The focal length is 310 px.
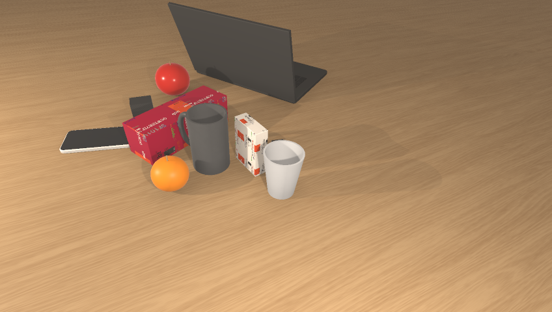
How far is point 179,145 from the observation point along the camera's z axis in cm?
60.9

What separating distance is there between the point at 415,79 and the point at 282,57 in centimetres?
48.0

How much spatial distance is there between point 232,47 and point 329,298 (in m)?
0.58

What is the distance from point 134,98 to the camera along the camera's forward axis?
0.69 metres

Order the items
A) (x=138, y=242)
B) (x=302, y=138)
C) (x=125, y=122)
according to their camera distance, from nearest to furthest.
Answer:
(x=138, y=242) → (x=125, y=122) → (x=302, y=138)

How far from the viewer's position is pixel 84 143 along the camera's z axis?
0.60 metres

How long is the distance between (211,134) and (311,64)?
0.57 meters

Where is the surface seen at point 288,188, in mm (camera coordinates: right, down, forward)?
(21, 53, 510)

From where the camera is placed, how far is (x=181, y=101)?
63.4 cm

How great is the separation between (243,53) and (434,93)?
0.54m

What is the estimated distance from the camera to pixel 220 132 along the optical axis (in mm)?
520

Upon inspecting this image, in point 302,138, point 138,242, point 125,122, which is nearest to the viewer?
point 138,242

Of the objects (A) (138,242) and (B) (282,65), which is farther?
(B) (282,65)

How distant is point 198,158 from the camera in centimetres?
54.7

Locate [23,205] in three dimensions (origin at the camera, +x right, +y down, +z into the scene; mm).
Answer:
(-400, 78, 492)

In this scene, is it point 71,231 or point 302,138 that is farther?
point 302,138

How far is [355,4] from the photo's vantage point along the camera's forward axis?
159.6cm

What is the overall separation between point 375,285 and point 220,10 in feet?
4.40

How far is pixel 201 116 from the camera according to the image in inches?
21.97

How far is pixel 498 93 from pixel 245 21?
74.3 cm

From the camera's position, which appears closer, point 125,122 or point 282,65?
point 125,122

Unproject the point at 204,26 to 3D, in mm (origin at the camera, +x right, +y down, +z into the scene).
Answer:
(-166, -301, 722)

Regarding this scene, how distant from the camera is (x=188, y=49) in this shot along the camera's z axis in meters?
0.82
